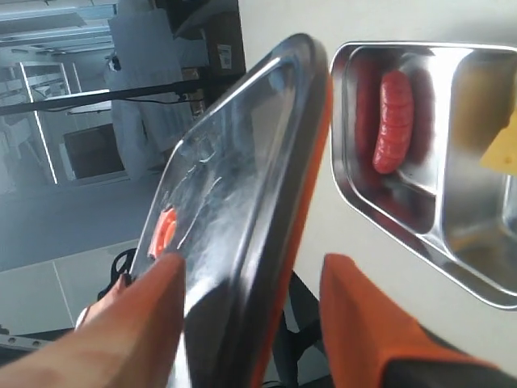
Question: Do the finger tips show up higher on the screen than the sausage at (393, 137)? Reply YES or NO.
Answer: NO.

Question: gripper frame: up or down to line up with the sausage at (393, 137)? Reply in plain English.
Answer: In the gripper's own frame, pointing straight at the sausage at (393, 137) requires the gripper to move down.

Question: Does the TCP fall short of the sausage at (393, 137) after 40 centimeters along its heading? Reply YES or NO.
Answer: NO

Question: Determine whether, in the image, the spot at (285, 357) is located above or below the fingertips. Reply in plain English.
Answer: In the image, the spot at (285, 357) is below the fingertips.

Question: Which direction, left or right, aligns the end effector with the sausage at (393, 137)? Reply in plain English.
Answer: The side of the gripper that the sausage at (393, 137) is on is the right.

